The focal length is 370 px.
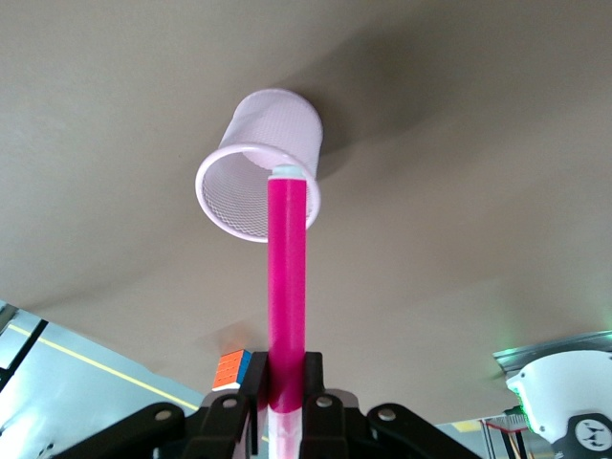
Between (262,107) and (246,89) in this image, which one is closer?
(262,107)

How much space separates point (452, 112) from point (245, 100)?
0.174m

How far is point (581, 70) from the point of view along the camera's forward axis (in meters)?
0.277

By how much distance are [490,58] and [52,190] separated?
45.1cm

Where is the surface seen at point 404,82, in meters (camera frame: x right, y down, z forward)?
(0.076, -0.120, 0.294)

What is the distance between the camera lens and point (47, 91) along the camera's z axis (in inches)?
12.73

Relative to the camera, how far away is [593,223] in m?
0.380

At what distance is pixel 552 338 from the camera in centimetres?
54.1

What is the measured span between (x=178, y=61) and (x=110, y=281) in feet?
1.171

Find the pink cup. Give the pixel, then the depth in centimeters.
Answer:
(263, 168), 36.2 centimeters

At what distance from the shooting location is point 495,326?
530 millimetres

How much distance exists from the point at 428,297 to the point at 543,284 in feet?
0.453

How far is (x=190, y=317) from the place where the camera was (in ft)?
1.904

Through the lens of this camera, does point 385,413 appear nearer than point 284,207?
Yes

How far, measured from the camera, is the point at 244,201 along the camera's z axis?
32.0 centimetres

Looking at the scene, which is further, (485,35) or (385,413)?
(485,35)

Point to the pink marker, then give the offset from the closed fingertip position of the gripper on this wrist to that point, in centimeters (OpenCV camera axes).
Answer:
[287,287], offset (0.2, -4.2, -2.5)

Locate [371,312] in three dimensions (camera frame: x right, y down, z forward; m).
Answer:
(0.089, 0.112, 0.527)

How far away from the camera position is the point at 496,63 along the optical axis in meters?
0.278
